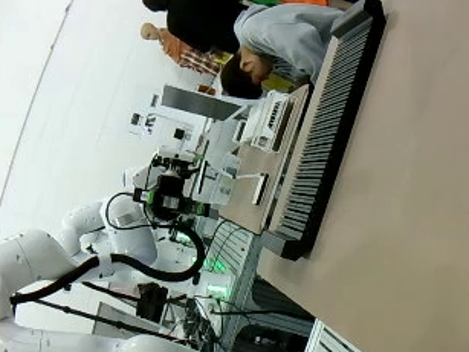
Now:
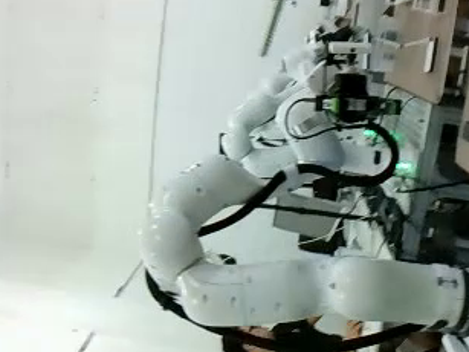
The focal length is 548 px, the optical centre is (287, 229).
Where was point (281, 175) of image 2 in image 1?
[95, 260]
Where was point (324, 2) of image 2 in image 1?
[178, 134]
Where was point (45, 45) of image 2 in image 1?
out of view
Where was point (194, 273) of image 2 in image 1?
[0, 328]
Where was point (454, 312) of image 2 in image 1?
out of view
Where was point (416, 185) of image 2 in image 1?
[229, 309]
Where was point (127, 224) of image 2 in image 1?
out of view
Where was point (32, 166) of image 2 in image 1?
out of view
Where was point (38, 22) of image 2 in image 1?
out of view
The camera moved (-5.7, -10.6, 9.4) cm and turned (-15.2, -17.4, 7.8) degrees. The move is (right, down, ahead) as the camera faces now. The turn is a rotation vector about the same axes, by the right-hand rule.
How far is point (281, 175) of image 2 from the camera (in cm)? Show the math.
In image 1: (95, 260)
Lens distortion: too large to triangulate
Depth by eye ≈ 108.3 cm
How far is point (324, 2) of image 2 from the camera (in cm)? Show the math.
In image 1: (178, 134)
Lens distortion: too large to triangulate
Depth by eye ≈ 423.0 cm
